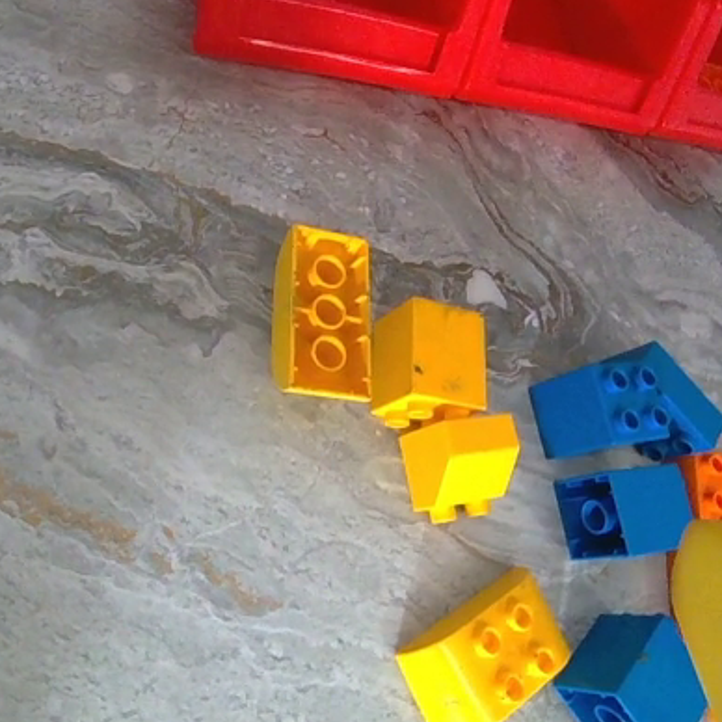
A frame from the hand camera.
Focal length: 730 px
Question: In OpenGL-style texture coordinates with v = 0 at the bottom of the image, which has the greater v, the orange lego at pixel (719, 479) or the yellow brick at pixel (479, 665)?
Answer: the orange lego

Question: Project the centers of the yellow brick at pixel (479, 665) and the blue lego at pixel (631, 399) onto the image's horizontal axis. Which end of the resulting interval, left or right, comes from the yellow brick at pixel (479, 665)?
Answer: left

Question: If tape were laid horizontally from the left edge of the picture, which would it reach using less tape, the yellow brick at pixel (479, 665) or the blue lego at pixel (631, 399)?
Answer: the yellow brick

